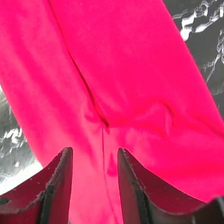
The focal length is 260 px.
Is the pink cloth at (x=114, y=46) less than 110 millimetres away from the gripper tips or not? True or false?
false
